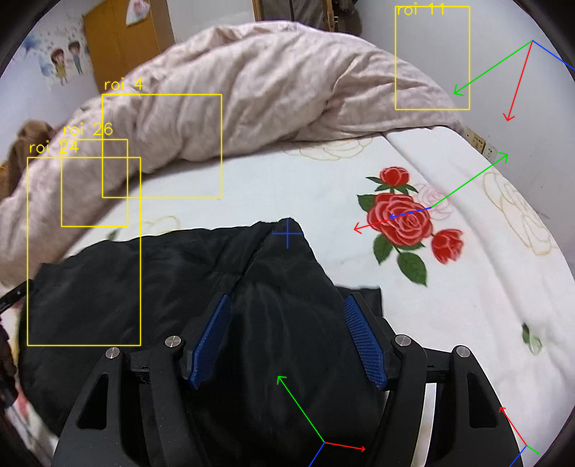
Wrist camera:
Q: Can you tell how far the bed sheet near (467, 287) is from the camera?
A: roughly 18 cm
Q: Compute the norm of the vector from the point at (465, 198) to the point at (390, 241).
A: roughly 14 cm
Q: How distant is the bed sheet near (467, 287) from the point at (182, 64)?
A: roughly 62 cm
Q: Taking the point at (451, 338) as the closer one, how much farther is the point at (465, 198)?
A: roughly 8 cm
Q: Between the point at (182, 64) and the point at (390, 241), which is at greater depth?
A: the point at (182, 64)
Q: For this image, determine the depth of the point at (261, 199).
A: roughly 32 cm
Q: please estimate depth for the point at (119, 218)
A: roughly 36 cm
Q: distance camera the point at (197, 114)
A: roughly 33 cm
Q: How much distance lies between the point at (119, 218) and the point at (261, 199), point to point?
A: roughly 31 cm
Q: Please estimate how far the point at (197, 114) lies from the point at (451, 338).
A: roughly 49 cm
